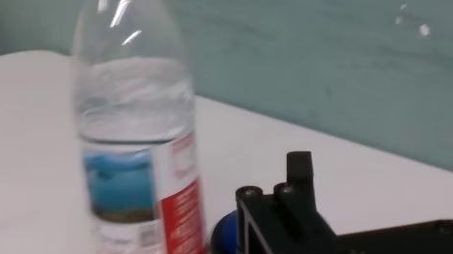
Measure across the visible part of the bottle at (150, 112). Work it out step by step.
True size ≈ 6.2 cm
Endpoints: (75, 120), (194, 109)
Size in the image = √((194 - 75)² + (120 - 109)²) = 120 px
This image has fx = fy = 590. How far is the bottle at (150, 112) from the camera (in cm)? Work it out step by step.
Distance from the camera = focal length · true size / size in the image = 590 · 6.2 / 120 = 30.5 cm
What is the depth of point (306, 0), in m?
0.591
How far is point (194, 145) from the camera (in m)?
0.332
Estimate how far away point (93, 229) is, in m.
0.328
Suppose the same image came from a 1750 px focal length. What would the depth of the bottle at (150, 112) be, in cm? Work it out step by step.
Distance from the camera = focal length · true size / size in the image = 1750 · 6.2 / 120 = 90.4 cm
